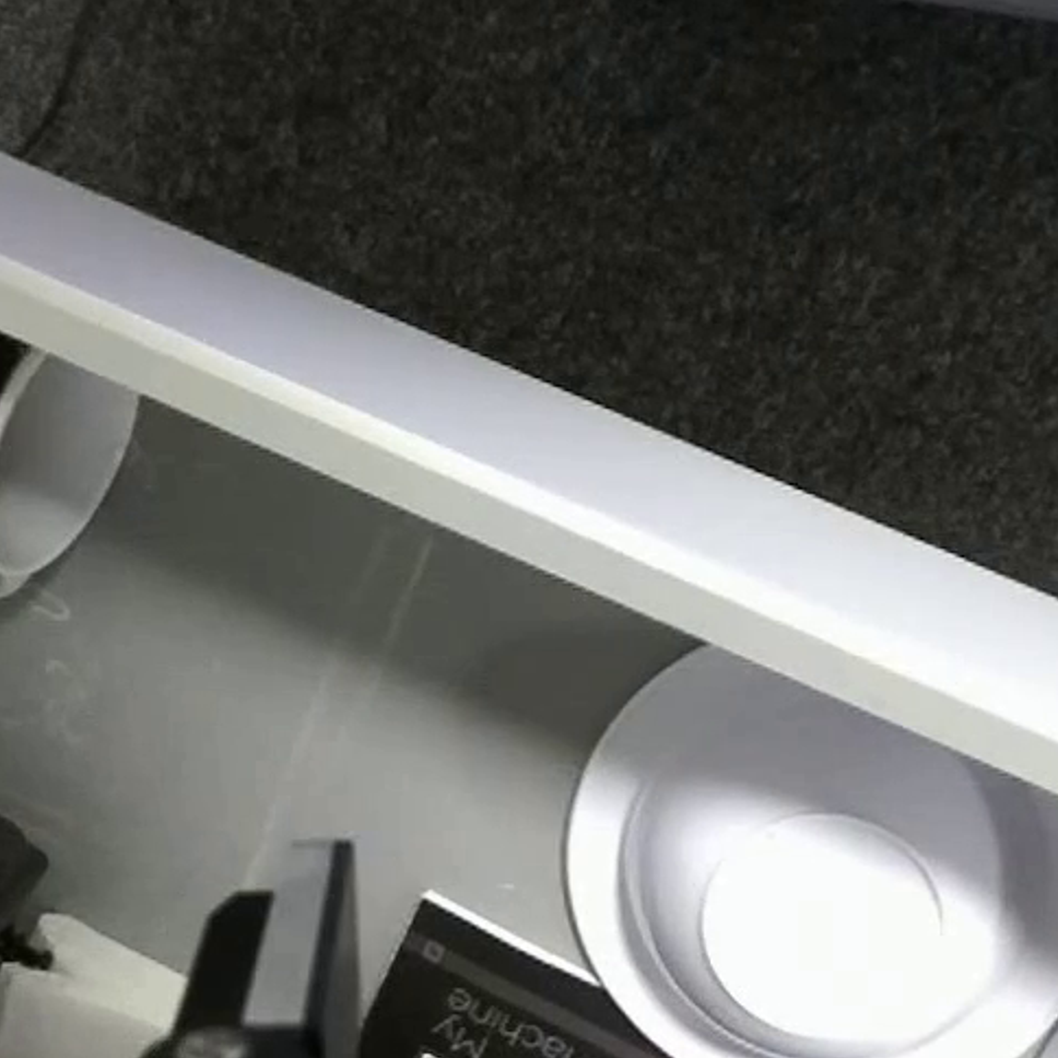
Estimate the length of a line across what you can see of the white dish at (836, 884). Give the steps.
True size ≈ 16.4 cm
Edges: (573, 801), (1057, 1015)
Size in the image = √((1057 - 573)² + (1015 - 801)²) = 529 px
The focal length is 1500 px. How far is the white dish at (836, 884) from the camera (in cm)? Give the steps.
Depth = focal length · true size / size in the image = 1500 · 16.4 / 529 = 46.5 cm
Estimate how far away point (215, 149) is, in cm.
118.0
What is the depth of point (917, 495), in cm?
112.0
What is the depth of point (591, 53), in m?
1.093
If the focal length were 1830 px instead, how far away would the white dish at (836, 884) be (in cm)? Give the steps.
Depth = focal length · true size / size in the image = 1830 · 16.4 / 529 = 56.7 cm
